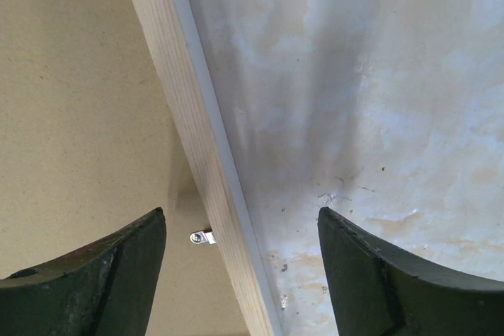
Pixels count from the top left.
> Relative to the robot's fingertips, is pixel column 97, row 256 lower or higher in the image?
lower
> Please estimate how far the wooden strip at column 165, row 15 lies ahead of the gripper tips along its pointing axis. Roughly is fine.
4 cm
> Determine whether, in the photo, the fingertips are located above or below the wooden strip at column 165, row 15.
below
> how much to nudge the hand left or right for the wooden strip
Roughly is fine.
3 cm to the left
